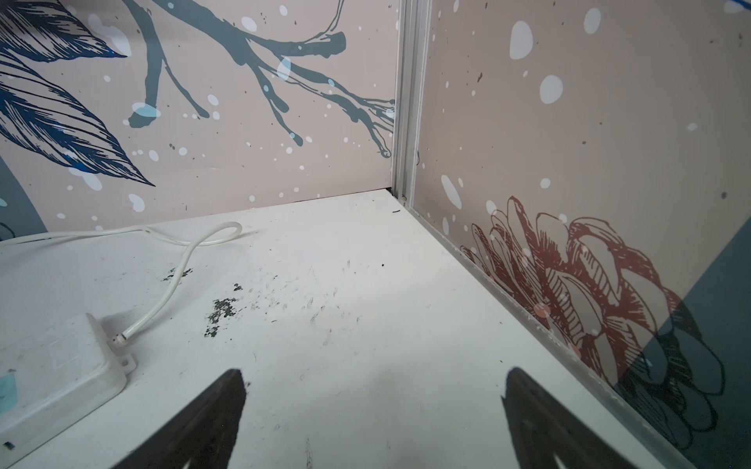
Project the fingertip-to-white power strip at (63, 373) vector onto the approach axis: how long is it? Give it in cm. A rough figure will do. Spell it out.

Seven centimetres

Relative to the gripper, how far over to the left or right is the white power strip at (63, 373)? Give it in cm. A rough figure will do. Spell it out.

Twenty-two centimetres to the left

